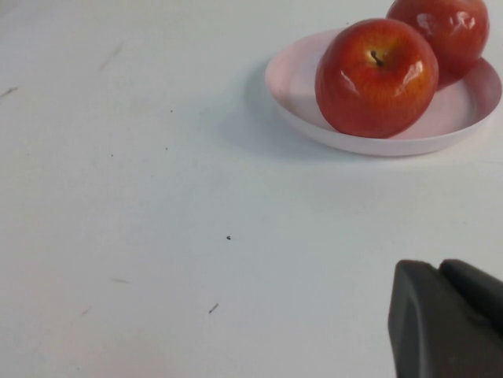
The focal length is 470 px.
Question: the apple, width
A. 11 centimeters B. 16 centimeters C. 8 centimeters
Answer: C

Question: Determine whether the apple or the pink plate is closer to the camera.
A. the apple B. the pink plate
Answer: A

